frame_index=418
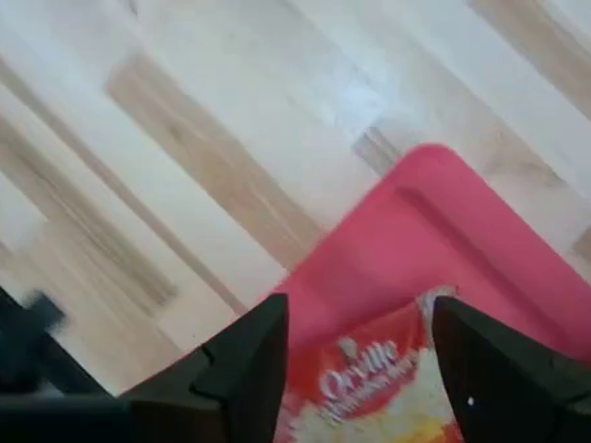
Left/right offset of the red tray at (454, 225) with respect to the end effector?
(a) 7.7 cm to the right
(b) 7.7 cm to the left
a

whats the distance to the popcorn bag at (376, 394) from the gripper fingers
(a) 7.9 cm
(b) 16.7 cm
b

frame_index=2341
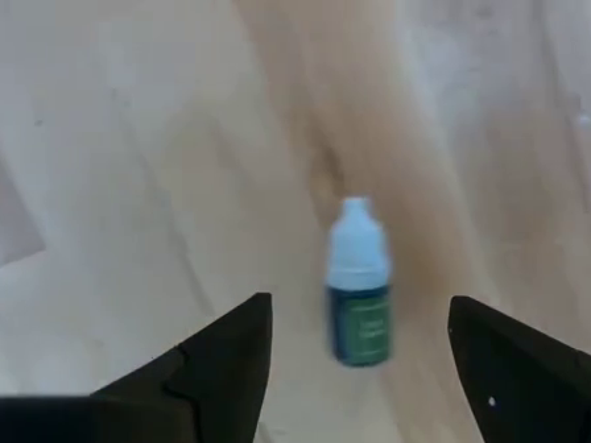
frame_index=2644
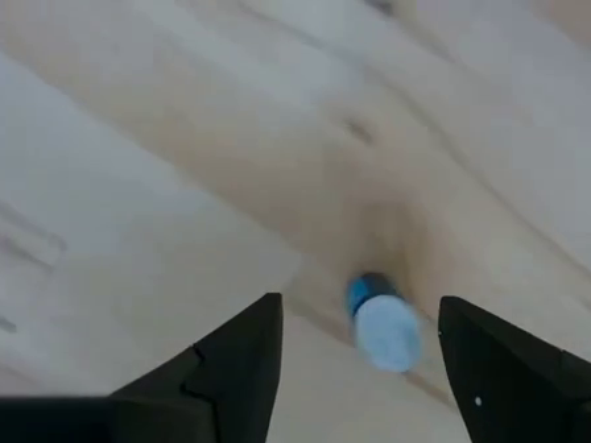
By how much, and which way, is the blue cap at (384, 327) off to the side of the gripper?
0.7 cm to the right

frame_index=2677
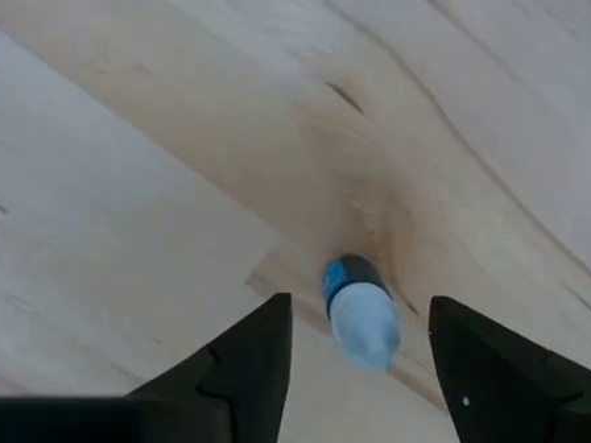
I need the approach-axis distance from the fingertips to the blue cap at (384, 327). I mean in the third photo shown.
1.3 cm

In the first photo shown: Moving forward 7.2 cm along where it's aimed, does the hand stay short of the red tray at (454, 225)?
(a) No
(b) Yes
b

